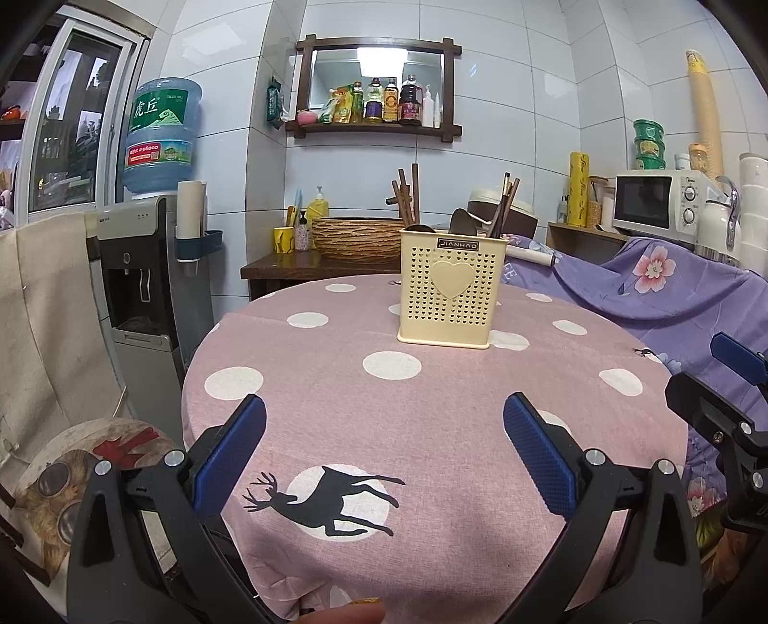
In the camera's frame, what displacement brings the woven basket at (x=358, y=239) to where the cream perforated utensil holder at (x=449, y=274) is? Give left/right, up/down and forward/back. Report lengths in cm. Right: 16.1cm, then down: 17.1cm, then back: 51.6cm
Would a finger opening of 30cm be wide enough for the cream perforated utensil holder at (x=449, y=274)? Yes
